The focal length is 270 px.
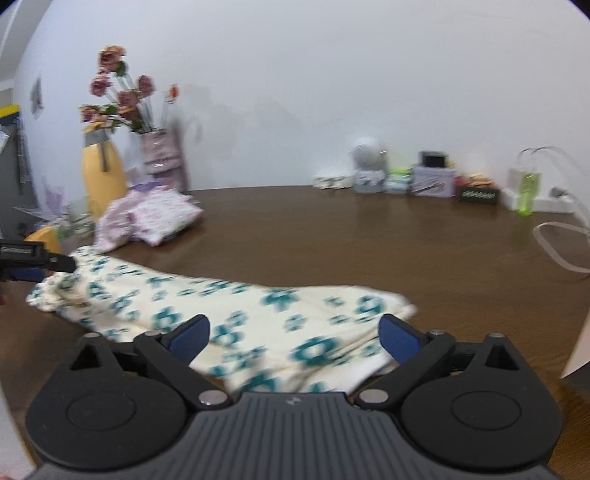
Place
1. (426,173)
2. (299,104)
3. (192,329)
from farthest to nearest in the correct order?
1. (299,104)
2. (426,173)
3. (192,329)

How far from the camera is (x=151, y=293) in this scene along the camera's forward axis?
9.70 inches

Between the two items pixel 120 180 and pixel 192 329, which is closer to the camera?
pixel 192 329

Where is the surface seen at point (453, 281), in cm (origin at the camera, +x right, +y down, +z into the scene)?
(17.0, 3.3, 26.3)

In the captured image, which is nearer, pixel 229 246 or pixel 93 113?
pixel 229 246

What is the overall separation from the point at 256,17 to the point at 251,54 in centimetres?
12.0

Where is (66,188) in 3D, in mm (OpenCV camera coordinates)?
(-1702, -462, 1488)

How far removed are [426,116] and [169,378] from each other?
0.670 metres

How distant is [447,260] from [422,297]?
8.3 cm

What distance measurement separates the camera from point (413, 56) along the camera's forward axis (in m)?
0.468

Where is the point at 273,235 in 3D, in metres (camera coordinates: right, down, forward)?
(-0.033, -0.021, 0.406)

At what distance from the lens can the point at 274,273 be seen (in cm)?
32.0

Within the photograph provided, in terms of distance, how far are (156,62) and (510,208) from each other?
112.9cm

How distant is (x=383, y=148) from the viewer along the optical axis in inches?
24.06

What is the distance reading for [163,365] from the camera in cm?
6.7

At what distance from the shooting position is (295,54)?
575 mm

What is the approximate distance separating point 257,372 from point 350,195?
1.361 ft

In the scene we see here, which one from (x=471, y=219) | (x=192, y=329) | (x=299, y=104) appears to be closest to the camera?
(x=192, y=329)

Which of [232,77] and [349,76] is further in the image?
[232,77]

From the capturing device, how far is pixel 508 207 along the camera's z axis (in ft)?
1.349

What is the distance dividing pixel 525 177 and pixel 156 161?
0.995 meters

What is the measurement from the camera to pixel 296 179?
75.2 centimetres

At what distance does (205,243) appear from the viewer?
0.413 m
